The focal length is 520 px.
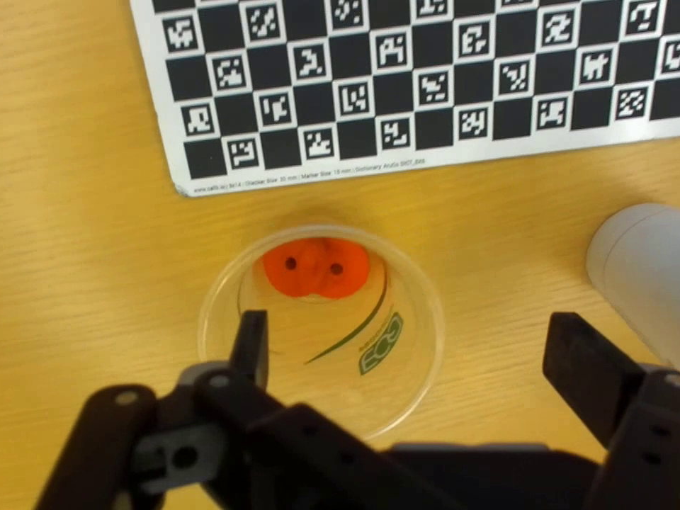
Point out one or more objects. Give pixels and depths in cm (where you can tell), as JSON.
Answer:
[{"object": "ArUco calibration board", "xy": [386, 92], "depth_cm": 26.4}, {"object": "white paper cup", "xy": [670, 262], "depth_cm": 24.1}, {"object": "clear plastic cup", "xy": [344, 389]}]

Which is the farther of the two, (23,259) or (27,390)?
(27,390)

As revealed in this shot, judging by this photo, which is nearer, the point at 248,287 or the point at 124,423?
the point at 124,423

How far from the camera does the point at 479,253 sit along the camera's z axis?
30.7 cm

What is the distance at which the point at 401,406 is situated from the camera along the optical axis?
215 millimetres

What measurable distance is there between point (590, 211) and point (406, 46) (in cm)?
14.1

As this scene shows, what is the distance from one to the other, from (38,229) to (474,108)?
0.813 ft

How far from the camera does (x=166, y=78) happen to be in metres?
0.25

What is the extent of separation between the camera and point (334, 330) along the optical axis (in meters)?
0.32

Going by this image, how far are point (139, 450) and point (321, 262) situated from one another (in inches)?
7.47

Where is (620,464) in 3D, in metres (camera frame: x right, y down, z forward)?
(0.045, 0.033, 0.085)

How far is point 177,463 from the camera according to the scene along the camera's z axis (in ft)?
0.36

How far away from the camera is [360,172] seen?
0.919ft

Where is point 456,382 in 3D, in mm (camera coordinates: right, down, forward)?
(74, 82, 338)

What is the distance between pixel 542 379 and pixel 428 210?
0.14 metres

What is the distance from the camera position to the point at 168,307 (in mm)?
308

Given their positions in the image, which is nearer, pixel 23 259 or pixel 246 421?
pixel 246 421

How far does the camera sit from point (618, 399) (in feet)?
0.42
